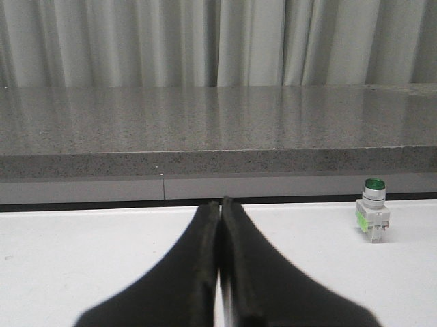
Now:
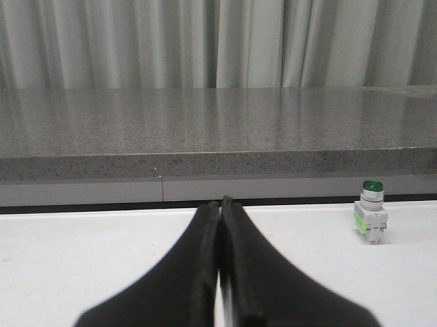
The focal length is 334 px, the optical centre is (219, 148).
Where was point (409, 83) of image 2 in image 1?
[410, 81]
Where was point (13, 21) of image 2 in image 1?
[14, 19]
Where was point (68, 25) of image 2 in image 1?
[69, 23]
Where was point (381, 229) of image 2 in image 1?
[383, 227]
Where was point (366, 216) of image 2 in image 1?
[368, 214]
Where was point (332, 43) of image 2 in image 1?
[333, 41]
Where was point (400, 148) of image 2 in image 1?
[402, 146]
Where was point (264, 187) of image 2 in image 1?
[266, 186]
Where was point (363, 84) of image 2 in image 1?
[365, 83]
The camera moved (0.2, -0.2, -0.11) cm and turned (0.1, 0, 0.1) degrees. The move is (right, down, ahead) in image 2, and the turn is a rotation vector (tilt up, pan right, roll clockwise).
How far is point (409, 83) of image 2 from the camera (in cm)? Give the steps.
Same point in image 1: (410, 81)
Lens distortion: small
With the camera's turn undone = (410, 81) rotated by (-0.1, 0, -0.1) degrees = (410, 81)
Shift in y = 81 - 83 = -2 px, too small to triangulate
Depth ≈ 116.5 cm
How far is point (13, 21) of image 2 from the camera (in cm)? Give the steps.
Same point in image 1: (14, 19)
Lens distortion: small
With the camera's turn undone = (14, 19) rotated by (-0.1, 0, -0.1) degrees = (14, 20)
Shift in x = 14 - 13 = 1 px, too small to triangulate
Depth ≈ 102.2 cm
